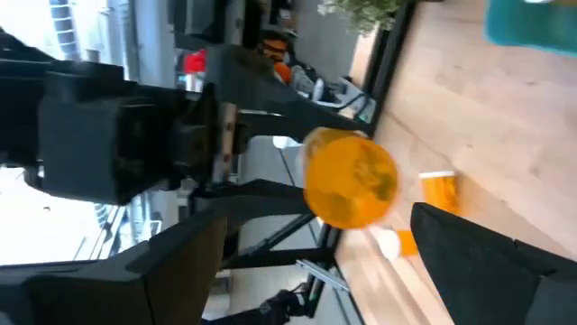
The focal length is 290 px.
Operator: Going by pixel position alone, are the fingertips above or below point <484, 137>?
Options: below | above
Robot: below
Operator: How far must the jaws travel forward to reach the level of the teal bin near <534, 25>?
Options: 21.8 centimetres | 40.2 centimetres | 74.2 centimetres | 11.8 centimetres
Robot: 21.8 centimetres
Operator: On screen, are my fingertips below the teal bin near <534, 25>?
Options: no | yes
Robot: yes
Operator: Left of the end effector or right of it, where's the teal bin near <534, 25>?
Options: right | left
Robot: right
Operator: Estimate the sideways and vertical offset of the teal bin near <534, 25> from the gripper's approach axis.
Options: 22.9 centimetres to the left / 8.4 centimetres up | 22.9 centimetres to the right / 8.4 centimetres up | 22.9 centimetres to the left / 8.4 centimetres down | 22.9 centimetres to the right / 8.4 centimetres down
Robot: 22.9 centimetres to the right / 8.4 centimetres up
